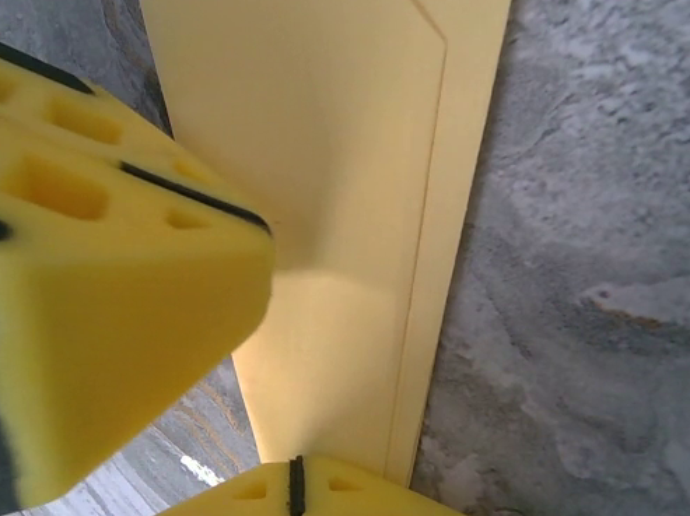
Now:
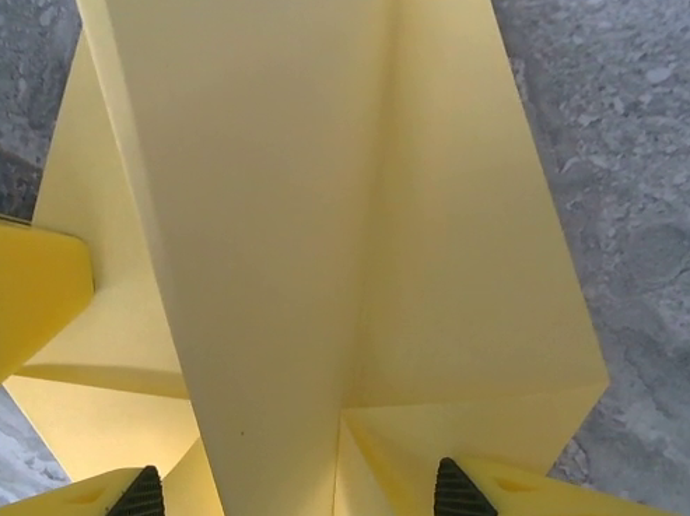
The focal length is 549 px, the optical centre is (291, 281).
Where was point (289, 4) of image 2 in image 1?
out of view
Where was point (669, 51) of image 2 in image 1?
out of view
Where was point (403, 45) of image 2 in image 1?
out of view
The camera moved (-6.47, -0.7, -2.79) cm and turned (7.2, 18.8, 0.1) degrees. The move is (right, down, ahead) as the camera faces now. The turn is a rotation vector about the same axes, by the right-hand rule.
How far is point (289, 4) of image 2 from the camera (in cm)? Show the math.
Match in image 1: out of view, so can't triangulate
Depth ≈ 8.5 cm
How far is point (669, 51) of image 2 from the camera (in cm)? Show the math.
Match in image 1: out of view, so can't triangulate
Depth ≈ 9.8 cm
